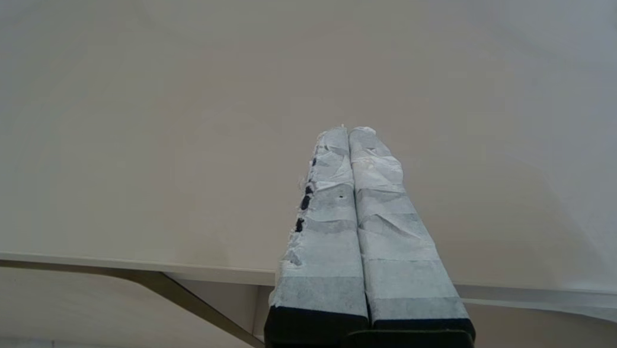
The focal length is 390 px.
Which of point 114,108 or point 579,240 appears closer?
point 579,240

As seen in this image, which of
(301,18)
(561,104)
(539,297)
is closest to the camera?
(539,297)

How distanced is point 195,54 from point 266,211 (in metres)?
0.15

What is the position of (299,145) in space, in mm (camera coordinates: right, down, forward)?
(-6, -20, 267)

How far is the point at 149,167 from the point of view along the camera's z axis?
264 mm

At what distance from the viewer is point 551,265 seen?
0.22m

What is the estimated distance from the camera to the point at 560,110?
0.27 metres

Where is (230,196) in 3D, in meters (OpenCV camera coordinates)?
(-0.050, 0.014, 0.251)

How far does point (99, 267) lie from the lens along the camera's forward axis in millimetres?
236

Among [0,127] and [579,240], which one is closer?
[579,240]

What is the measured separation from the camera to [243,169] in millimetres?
259

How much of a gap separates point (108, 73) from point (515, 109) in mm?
313

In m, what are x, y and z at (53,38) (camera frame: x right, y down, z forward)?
(-0.219, -0.116, 0.329)

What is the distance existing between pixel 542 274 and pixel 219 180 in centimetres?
20.4

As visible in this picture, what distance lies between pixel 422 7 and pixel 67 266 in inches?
12.97

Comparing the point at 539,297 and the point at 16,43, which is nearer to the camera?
the point at 539,297

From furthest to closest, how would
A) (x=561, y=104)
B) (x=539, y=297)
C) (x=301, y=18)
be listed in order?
(x=301, y=18)
(x=561, y=104)
(x=539, y=297)

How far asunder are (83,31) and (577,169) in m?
0.40

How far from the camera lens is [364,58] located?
0.30 metres

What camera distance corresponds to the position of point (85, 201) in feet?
0.83

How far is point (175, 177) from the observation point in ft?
0.85

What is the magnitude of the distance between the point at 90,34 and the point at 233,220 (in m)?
0.22

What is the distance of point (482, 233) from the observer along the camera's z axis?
230mm
